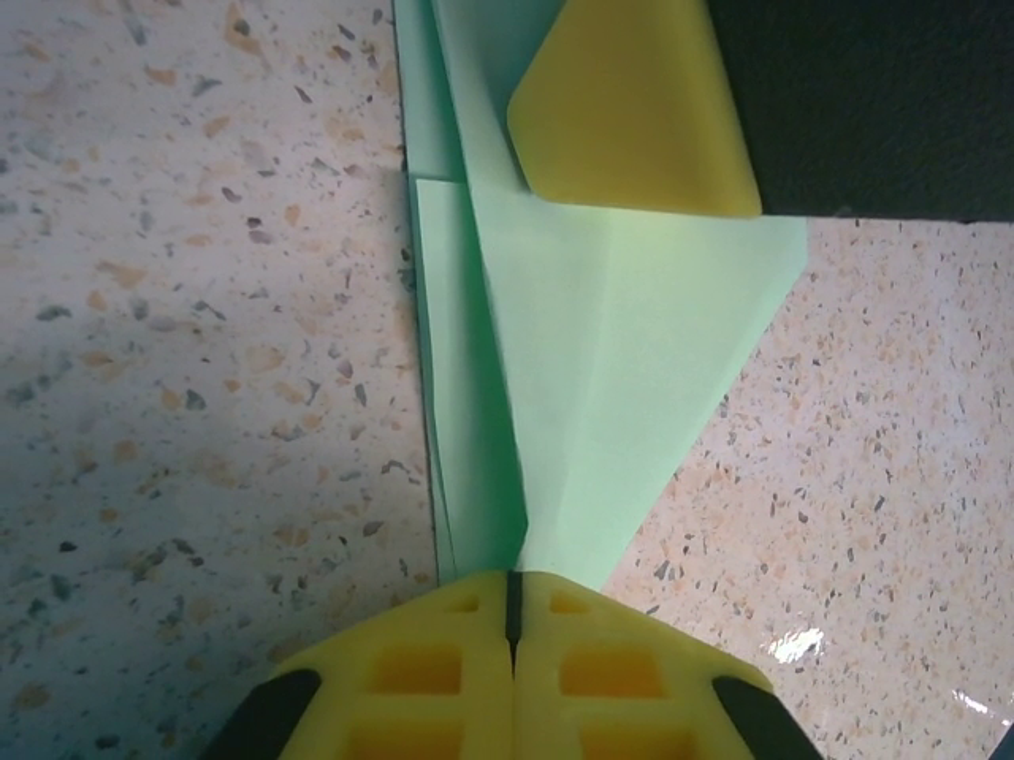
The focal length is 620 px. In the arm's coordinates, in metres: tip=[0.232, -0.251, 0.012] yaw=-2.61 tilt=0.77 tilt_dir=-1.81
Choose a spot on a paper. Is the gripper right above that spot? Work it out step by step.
Paper: at (634, 349)
Going straight down, the gripper lands at: (499, 598)
Offset right in the image ≈ 0.027 m
Offset up in the image ≈ 0.041 m
Image right, in the arm's axes = (cos(yaw), sin(yaw)) = (cos(-2.61), sin(-2.61)) = (-0.862, -0.507)
Image up, in the arm's axes = (-sin(yaw), cos(yaw)) = (0.507, -0.862)
Move = offset right × image right + offset up × image up = 0.027 × (-0.862, -0.507) + 0.041 × (0.507, -0.862) = (-0.002, -0.049) m
Goal = tip + move = (0.232, -0.251) + (-0.002, -0.049) = (0.230, -0.300) m
Length of the move = √((-0.002)² + (-0.049)²) = 0.049 m
Lined up (within 0.02 m)? 0.049 ≥ 0.02, so no
